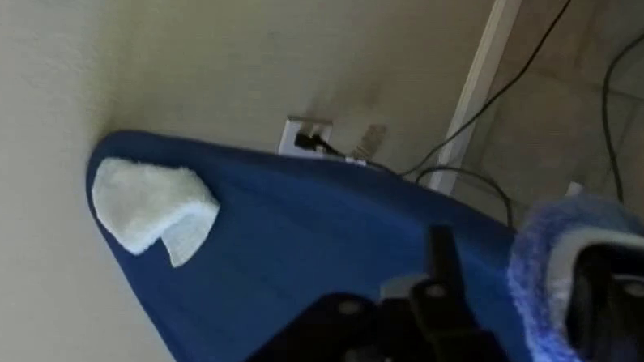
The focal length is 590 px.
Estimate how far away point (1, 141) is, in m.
0.73
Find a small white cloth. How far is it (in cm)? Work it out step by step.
Pixel: (152, 208)
Opposite edges: (138, 255), (165, 166)
Span in the image = √((165 − 138)² + (255 − 166)²) = 93 px
Physical span ≈ 11.2 cm
Distance = focal length × physical span / span in the image = 590 × 11.2 / 93 = 71.1 cm
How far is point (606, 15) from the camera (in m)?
1.30
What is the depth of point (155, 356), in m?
1.02
